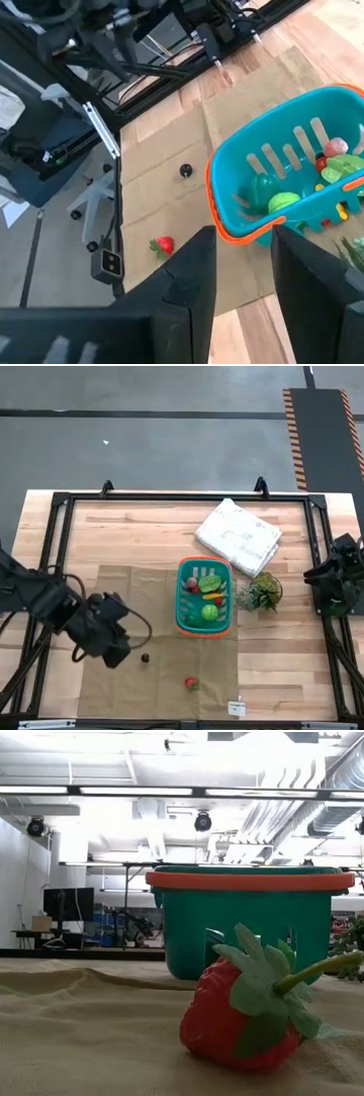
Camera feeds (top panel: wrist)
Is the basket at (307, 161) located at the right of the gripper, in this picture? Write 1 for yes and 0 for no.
1
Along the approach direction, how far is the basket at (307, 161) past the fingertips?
Approximately 15 inches.
